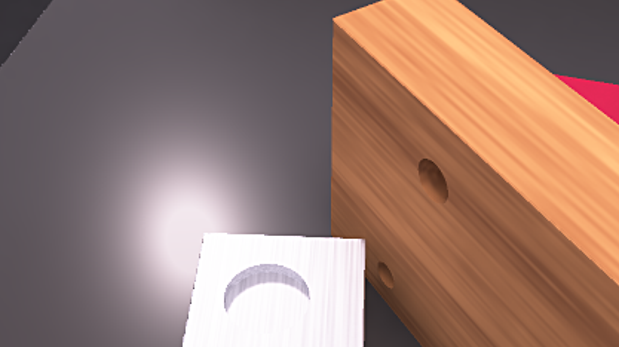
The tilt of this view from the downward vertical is 45 degrees.
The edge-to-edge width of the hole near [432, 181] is 1.6 cm.
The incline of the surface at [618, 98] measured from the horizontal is 13 degrees.
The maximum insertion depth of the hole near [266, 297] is 0.5 cm.
